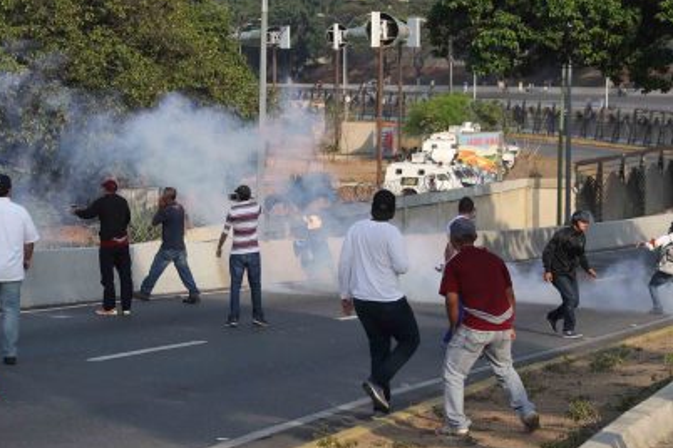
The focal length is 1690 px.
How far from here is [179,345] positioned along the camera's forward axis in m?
18.6

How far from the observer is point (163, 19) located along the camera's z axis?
42975mm

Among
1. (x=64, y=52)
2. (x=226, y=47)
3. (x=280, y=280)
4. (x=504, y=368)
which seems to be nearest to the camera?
(x=504, y=368)

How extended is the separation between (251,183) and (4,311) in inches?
1178

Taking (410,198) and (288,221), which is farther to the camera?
(410,198)

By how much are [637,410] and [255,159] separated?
3221 centimetres

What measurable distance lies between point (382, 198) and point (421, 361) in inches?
211

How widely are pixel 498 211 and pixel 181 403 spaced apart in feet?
139

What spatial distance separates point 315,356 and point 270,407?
3869 millimetres

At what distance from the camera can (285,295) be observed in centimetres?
2759

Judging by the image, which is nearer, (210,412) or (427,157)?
(210,412)

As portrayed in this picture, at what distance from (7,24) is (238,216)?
745 inches

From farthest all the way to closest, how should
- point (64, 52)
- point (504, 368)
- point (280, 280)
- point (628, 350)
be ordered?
point (64, 52)
point (280, 280)
point (628, 350)
point (504, 368)

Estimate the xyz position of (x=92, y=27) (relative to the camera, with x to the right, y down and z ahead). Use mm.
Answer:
(-5893, -4764, 40608)

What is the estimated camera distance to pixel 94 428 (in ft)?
41.7

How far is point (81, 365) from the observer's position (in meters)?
16.5

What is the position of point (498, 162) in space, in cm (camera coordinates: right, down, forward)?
(719, -272, 7570)

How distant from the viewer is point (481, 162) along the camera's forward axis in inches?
2942

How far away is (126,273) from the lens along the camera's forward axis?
2221cm

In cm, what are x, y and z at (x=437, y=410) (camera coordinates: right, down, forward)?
(82, 151, 1367)

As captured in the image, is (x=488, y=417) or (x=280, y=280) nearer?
(x=488, y=417)

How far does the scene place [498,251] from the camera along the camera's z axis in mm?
39718

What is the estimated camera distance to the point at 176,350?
18.1 metres
